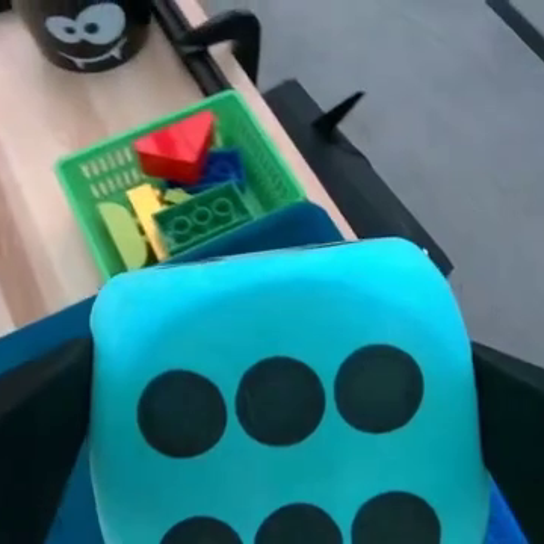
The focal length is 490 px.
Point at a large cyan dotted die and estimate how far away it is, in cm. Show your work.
Pixel: (275, 395)
Edges: (94, 391), (475, 391)
Span in the image = 475 - 94 = 381 px
Real span ~ 7.4 cm
Distance = focal length * real span / span in the image = 490 * 7.4 / 381 = 9.5 cm
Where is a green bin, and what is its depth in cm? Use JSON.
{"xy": [186, 180], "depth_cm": 37.8}
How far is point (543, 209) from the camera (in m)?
1.402
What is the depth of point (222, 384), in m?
0.091
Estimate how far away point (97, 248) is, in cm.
33.5
